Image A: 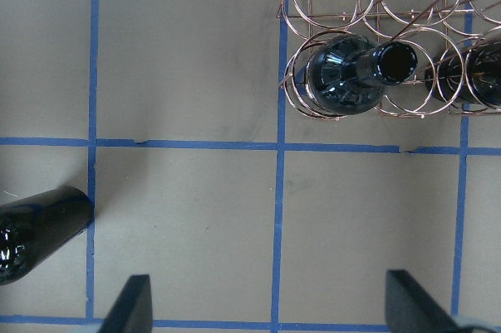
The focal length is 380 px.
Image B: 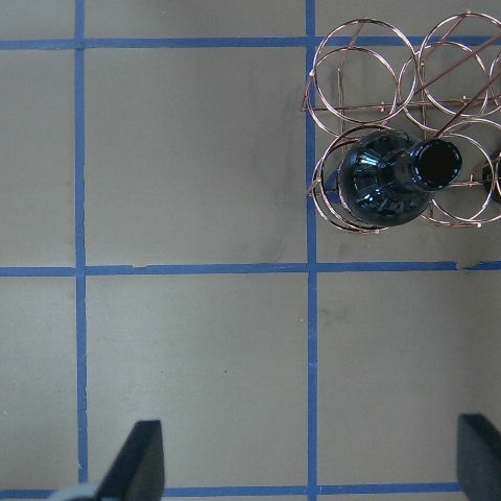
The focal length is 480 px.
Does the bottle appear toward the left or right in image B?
Right
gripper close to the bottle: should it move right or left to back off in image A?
Right
